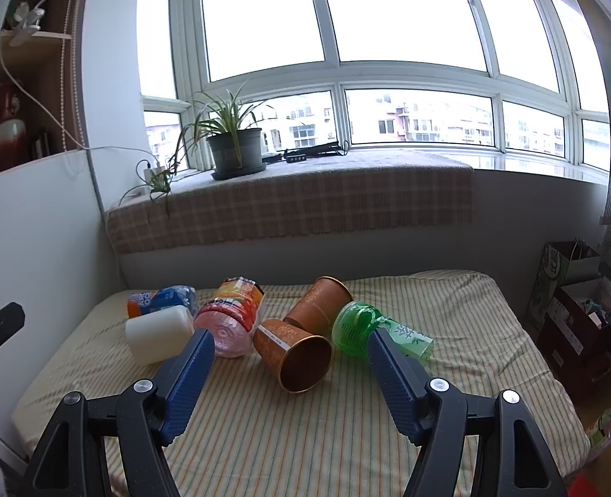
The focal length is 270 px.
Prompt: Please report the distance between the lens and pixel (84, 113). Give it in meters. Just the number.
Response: 0.478

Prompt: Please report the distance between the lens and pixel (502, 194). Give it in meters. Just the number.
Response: 0.500

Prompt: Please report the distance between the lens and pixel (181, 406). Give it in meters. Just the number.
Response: 0.069

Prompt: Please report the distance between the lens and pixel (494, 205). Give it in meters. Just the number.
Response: 0.511

